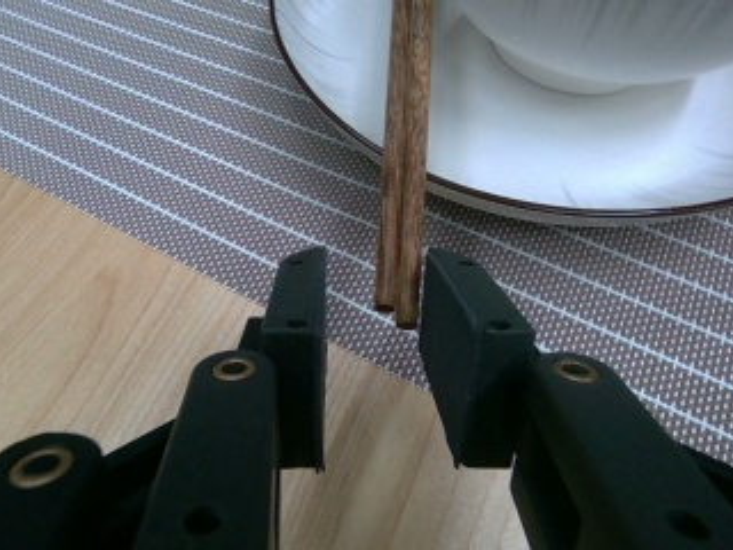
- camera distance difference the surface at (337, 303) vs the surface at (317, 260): 4.3 cm.
